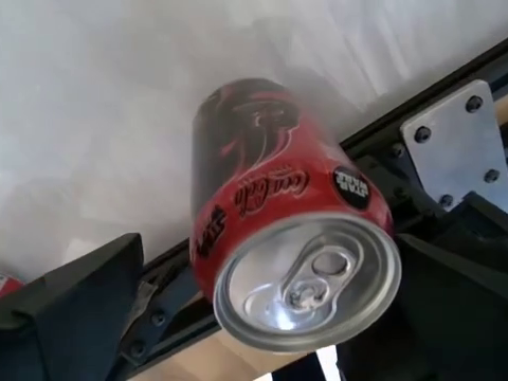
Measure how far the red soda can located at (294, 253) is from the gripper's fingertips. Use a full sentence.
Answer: The Euclidean distance from the gripper fingertips to the red soda can located at (294, 253) is 0.010 meters.
